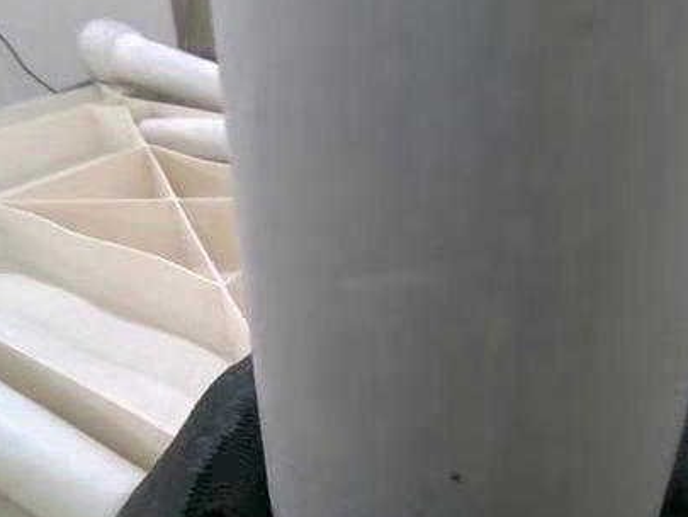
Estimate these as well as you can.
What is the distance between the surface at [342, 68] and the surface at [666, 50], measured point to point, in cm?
Around 2.1 centimetres.

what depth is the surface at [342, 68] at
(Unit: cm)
Around 4.9 centimetres.

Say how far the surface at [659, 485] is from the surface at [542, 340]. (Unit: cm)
Around 1.8 centimetres.

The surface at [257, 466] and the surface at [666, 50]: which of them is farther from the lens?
The surface at [257, 466].

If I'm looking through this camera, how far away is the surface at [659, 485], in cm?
Around 5.5 centimetres.

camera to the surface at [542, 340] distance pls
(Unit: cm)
Around 5.0 centimetres.

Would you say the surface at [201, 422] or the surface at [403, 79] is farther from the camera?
The surface at [201, 422].

